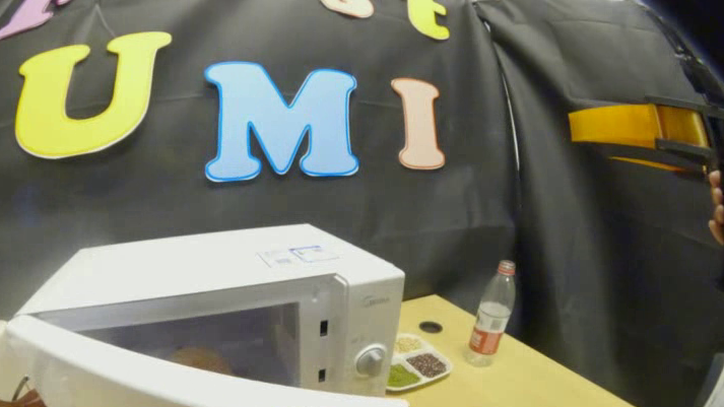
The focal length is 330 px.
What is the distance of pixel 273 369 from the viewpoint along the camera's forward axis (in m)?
0.424

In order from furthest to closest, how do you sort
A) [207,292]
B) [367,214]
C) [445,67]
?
[445,67] > [367,214] > [207,292]

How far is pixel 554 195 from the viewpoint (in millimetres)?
916

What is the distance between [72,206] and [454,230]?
3.226 ft

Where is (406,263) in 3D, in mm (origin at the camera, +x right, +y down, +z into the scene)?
(127, 185, 888)

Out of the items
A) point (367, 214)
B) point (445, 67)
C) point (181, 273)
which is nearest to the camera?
point (181, 273)

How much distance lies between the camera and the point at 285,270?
343mm

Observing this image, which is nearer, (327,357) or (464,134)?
(327,357)

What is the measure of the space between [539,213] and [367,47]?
2.464ft

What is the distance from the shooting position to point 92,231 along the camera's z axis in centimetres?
47.5

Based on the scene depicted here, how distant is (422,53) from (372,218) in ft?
2.062

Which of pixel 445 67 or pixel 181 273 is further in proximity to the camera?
pixel 445 67

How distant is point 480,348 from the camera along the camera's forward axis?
1.826 ft

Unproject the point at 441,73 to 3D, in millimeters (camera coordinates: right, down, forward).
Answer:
(267, -486, 957)

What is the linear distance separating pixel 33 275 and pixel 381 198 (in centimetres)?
85.3

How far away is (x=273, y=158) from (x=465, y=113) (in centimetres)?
66.6

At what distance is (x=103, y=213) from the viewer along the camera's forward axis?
49.0 cm

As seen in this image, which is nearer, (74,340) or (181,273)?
(74,340)

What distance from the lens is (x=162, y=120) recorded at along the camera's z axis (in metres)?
0.558

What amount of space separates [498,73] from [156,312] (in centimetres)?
131.0

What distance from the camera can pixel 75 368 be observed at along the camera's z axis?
0.402 ft

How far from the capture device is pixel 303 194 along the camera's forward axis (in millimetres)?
737

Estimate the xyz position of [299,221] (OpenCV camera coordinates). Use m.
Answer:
(-0.144, 0.046, 0.737)
